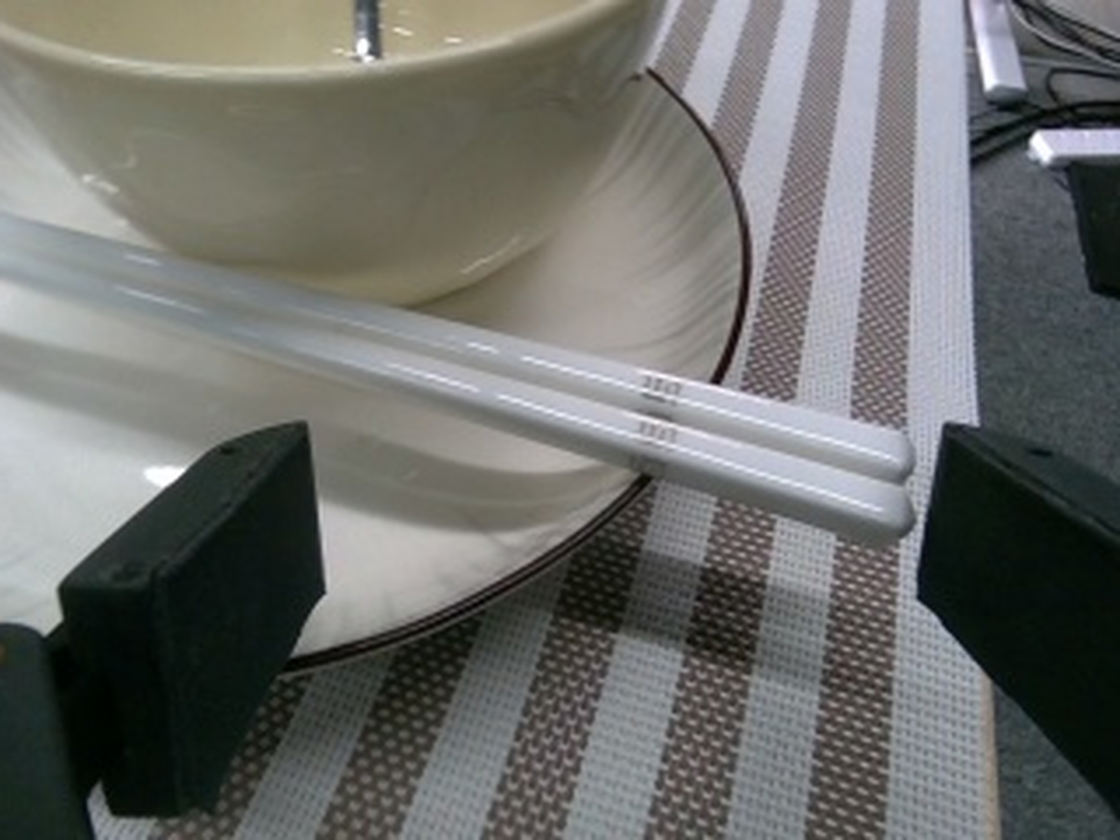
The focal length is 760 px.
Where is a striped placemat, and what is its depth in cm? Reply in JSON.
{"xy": [715, 687], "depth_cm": 12.3}
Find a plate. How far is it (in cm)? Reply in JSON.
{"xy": [15, 411], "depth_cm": 14.2}
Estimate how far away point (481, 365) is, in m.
0.12
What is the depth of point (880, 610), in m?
0.13
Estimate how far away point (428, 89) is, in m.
0.09
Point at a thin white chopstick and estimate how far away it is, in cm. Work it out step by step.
Pixel: (124, 278)
Edge pixels: (352, 378), (373, 308)
Size in the image = √((373 - 352)² + (378 - 308)²) = 73 px
Real size ≈ 1.2 cm
Depth = focal length · real size / size in the image = 760 · 1.2 / 73 = 12.5 cm
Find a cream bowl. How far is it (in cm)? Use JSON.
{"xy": [344, 173], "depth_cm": 10.3}
